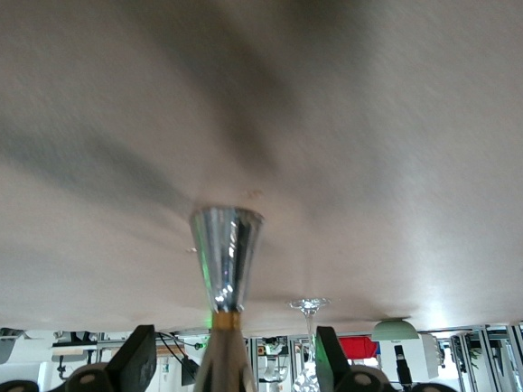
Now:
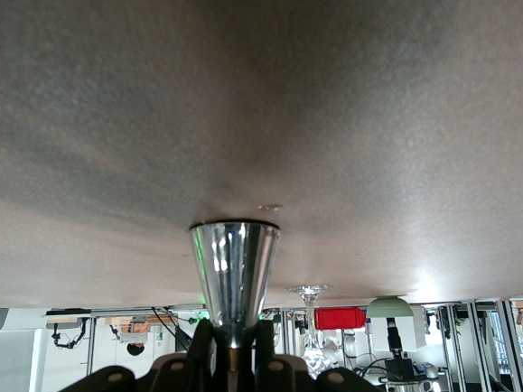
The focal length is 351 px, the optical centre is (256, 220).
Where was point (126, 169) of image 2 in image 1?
[140, 146]
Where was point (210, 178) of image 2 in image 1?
[203, 156]
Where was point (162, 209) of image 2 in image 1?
[167, 189]
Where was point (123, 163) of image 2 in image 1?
[138, 140]
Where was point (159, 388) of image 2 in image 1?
on the gripper
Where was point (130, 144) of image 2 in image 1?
[144, 122]
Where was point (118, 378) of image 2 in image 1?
on the gripper
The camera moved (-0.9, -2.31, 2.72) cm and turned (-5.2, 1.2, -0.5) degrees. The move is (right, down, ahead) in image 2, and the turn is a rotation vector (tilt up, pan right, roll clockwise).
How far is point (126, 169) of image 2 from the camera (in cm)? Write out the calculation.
Match in image 1: (140, 146)
Lens distortion: small
With the camera's turn undone = (140, 146) rotated by (5.2, -1.2, 0.5) degrees = (130, 110)
Parallax in y = 110 - 169 = -59 px
Pixels from centre = 110 - 220 = -110 px
Depth = (focal length * move down - pixels from centre * move ahead) / parallax = (351 * (-2.31) - (-110) * 2.72) / (-59) = (-810.81 - (-299.2)) / (-59) = -511.61 / (-59) = 8.7 cm
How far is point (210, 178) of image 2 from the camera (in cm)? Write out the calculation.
Match in image 1: (203, 156)
Lens distortion: small
With the camera's turn undone = (203, 156) rotated by (5.2, -1.2, 0.5) degrees = (195, 122)
Parallax in y = 122 - 178 = -56 px
Pixels from centre = 122 - 220 = -98 px
Depth = (focal length * move down - pixels from centre * move ahead) / parallax = (351 * (-2.31) - (-98) * 2.72) / (-56) = (-810.81 - (-266.56)) / (-56) = -544.25 / (-56) = 9.7 cm
